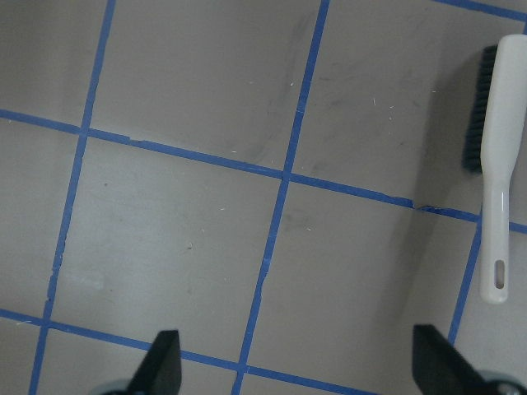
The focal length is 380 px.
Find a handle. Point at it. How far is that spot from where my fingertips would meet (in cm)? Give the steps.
Where the fingertips would meet: pixel (293, 336), depth ≈ 16.0 cm
Handle: pixel (492, 287), depth ≈ 36.5 cm
Ahead = object depth − fingertip depth = 36.5 − 16.0 = 20.5 cm
Right of the fingertips ≈ 20.7 cm
Down from the fingertips ≈ 2.7 cm
Distance = √(ahead² + right² + down²) = √(20.5² + 20.7² + 2.7²) = 29.3 cm
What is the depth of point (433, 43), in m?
0.439
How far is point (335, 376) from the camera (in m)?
0.463
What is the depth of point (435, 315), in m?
0.457
